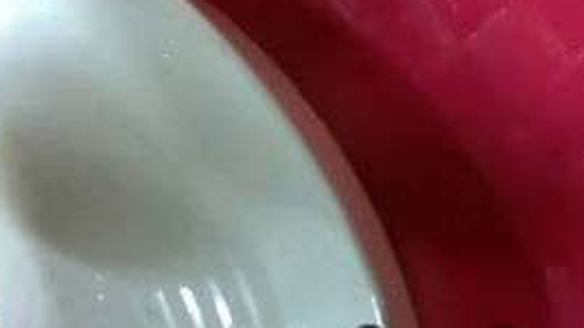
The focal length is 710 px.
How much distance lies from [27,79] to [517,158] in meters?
0.10

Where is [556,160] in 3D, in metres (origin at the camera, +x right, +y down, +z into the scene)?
(0.040, 0.000, 0.102)

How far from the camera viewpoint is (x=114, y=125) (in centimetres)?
14.3

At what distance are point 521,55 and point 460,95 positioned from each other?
0.01m

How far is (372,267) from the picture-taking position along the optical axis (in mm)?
119

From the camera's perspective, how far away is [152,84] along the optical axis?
133 mm

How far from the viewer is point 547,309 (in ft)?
0.36

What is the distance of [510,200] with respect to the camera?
108 millimetres

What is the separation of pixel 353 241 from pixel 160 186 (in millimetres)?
41

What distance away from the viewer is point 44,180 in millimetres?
157

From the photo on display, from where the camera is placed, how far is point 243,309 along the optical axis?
13.8 cm

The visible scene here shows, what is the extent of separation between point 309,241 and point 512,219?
0.04 metres

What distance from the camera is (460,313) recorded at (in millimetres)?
118

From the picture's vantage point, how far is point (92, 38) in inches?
5.44

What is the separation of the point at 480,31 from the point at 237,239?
0.06 meters

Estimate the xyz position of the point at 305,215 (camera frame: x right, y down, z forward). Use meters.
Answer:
(0.003, 0.009, 0.123)

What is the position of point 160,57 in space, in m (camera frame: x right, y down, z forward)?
(-0.022, -0.019, 0.130)
